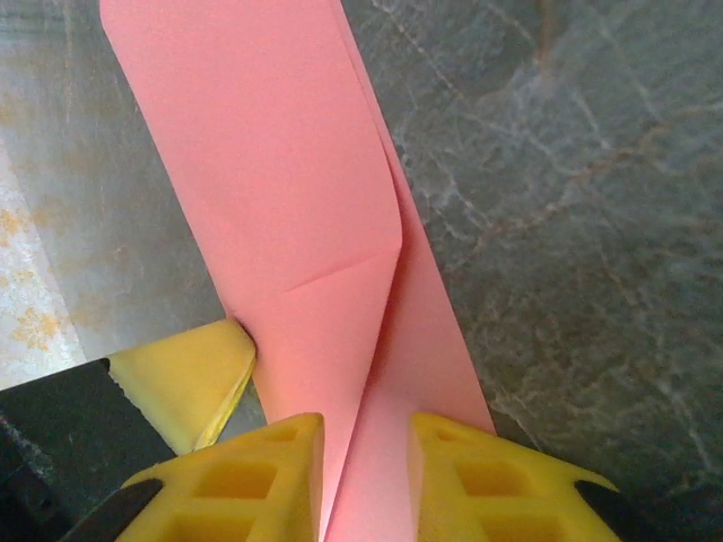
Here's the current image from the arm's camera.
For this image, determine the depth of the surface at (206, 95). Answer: 0.120m
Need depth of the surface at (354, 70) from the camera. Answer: 0.078m
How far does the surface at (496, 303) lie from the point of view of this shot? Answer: 0.071m
